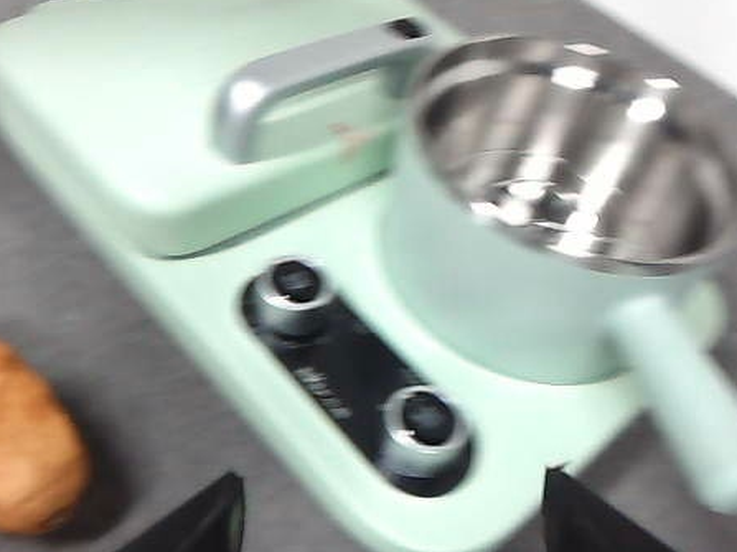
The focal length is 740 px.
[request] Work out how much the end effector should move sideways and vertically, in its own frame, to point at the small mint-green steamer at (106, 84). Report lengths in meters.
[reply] Move the gripper 0.14 m left and 0.05 m up.
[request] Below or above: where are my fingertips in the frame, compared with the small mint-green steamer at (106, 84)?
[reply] In the frame, the fingertips are below the small mint-green steamer at (106, 84).
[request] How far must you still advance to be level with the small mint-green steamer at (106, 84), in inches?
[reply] 11 in more.
